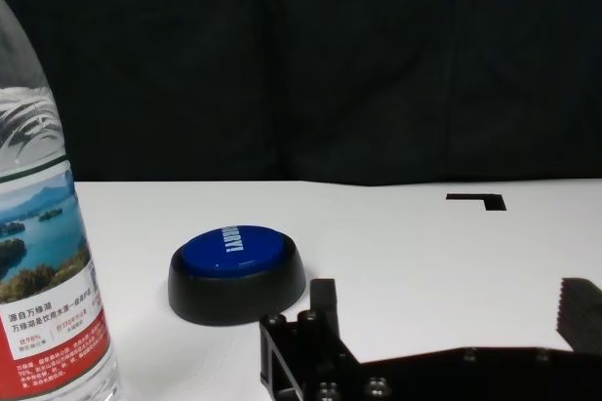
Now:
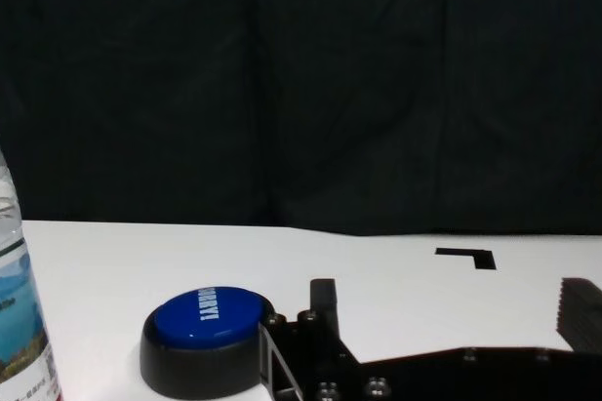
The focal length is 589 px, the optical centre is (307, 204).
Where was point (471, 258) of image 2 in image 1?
[482, 201]
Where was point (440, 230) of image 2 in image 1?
[450, 179]
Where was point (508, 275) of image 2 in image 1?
[518, 219]
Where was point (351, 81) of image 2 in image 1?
[361, 31]
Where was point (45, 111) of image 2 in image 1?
[60, 70]
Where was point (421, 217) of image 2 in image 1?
[431, 165]
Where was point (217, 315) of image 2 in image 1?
[241, 247]
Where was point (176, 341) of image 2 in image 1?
[203, 271]
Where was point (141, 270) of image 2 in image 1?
[161, 220]
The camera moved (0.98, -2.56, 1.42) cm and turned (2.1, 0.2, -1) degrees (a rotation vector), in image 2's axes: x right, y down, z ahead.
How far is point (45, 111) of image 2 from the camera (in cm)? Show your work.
Match in image 1: (60, 70)
Lens distortion: small
Without the rotation = (60, 70) rotated by (-2.1, -0.2, 1) degrees = (62, 88)
Parallax in y = 88 − 111 = -23 px
Pixels from centre = 88 − 204 = -116 px
Depth = (focal length × move down − pixels from centre × move ahead) ÷ parallax = (589 × (-2.56) − (-116) × 1.42) ÷ (-23) = (-1507.84 − (-164.72)) ÷ (-23) = -1343.12 ÷ (-23) = 58.4 cm
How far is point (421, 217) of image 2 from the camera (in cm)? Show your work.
Match in image 1: (431, 165)
Lens distortion: small
Without the rotation = (431, 165) rotated by (-2.1, -0.2, 1) degrees = (429, 189)
Parallax in y = 189 − 217 = -28 px
Pixels from centre = 189 − 204 = -15 px
Depth = (focal length × move down − pixels from centre × move ahead) ÷ parallax = (589 × (-2.56) − (-15) × 1.42) ÷ (-28) = (-1507.84 − (-21.3)) ÷ (-28) = -1486.54 ÷ (-28) = 53.1 cm
